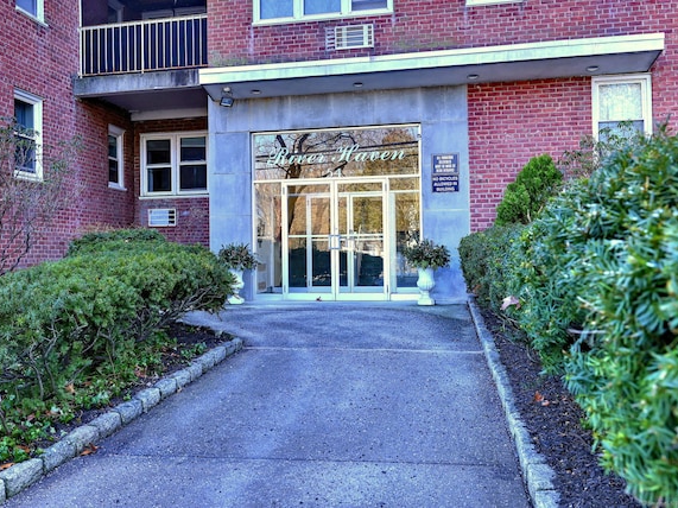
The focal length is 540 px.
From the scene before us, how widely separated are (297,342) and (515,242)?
3.56m

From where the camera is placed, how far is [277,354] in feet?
20.9

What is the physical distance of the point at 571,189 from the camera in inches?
116

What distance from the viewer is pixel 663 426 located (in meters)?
1.53

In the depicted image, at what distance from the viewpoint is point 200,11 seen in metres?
15.0

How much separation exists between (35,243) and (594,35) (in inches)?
426

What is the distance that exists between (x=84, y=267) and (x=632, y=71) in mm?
9433

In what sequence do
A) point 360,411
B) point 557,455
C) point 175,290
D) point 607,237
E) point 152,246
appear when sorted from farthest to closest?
point 152,246, point 175,290, point 360,411, point 557,455, point 607,237

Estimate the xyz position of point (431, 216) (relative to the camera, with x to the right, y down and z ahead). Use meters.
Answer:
(1.73, -0.70, 10.25)

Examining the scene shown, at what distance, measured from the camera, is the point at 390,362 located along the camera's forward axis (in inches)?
234

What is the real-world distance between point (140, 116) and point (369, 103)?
6.30 metres

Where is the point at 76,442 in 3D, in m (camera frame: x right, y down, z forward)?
(-1.80, 1.29, 3.69)

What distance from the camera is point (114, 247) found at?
25.9ft

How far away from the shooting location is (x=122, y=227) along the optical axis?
1294 centimetres

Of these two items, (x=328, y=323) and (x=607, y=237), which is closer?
(x=607, y=237)

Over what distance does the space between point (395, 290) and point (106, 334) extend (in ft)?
23.3

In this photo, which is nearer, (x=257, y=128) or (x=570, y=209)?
(x=570, y=209)

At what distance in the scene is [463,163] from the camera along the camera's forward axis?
10185 millimetres

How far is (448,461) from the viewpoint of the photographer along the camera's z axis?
3.61m

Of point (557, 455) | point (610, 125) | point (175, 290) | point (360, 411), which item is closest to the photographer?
point (557, 455)

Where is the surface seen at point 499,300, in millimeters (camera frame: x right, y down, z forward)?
(1636, 480, 5614)

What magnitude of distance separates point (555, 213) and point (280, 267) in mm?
8765

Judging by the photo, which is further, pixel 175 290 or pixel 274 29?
pixel 274 29
